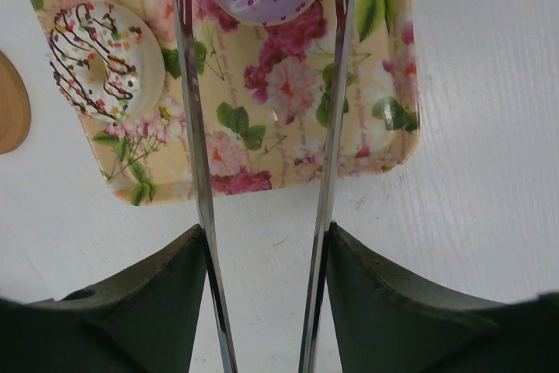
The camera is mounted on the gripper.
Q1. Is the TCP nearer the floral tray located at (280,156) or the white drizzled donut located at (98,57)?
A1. floral tray

